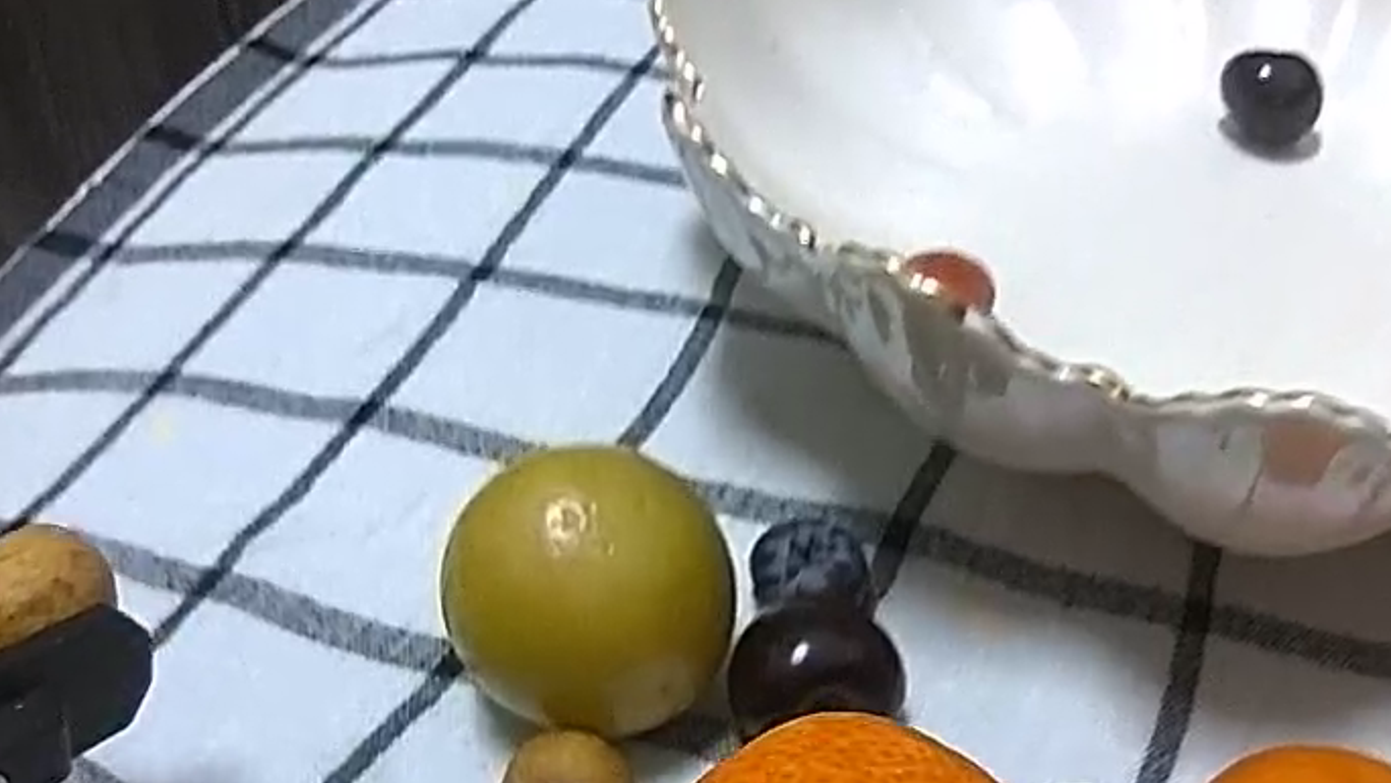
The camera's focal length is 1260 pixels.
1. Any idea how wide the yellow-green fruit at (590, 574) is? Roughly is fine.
5 cm
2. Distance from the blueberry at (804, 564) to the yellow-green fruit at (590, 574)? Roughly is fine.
5 cm
